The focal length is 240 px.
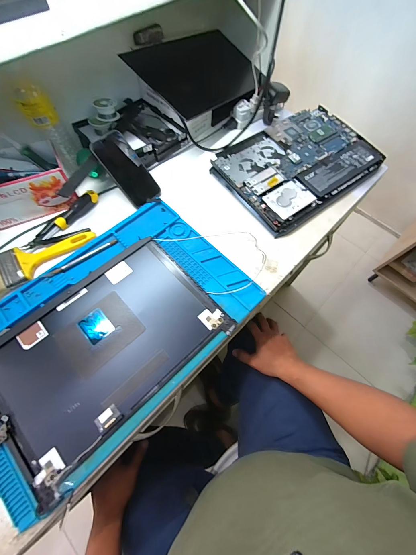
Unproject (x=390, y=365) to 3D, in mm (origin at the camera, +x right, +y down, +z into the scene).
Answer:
(846, 408, 1106)

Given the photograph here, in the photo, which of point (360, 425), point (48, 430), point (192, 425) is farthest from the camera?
point (192, 425)

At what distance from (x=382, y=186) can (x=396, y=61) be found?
540 millimetres

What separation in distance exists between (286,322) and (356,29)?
1.378 meters

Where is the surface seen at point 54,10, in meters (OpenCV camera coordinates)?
(-0.212, -0.367, 0.327)

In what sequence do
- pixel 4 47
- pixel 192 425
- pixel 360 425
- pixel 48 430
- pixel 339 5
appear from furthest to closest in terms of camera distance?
pixel 339 5, pixel 192 425, pixel 360 425, pixel 48 430, pixel 4 47

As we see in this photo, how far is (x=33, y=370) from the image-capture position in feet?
1.258

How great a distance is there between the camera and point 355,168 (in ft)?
1.827

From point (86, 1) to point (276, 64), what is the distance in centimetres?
110.0

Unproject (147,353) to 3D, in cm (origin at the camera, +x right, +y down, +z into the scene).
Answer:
(-10.1, 12.7, 39.9)

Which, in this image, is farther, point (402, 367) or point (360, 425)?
point (402, 367)

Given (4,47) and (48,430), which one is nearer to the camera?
(4,47)

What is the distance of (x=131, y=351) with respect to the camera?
39.8 cm

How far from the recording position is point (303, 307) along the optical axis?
120.2 centimetres

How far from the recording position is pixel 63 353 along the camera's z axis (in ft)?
1.294

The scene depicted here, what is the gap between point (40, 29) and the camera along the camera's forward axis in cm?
31.2

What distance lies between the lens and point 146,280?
1.469ft

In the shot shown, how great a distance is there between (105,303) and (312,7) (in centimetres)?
162.7

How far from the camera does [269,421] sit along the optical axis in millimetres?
508

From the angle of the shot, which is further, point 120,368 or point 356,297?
point 356,297

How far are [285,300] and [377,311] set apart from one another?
45.8cm

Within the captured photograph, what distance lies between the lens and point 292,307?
1207 millimetres

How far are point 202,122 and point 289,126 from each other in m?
0.227
